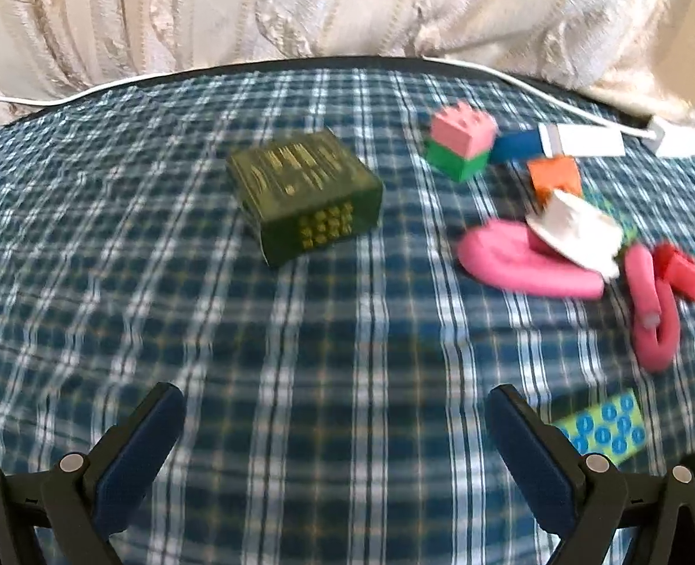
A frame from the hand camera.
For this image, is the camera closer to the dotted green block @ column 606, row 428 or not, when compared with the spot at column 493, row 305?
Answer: yes
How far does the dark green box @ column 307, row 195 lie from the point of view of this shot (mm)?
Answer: ~162 millimetres
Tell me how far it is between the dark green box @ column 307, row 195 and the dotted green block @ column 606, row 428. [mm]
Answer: ~172 millimetres
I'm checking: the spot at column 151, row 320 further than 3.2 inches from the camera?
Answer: yes
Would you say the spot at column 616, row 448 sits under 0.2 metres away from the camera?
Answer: yes
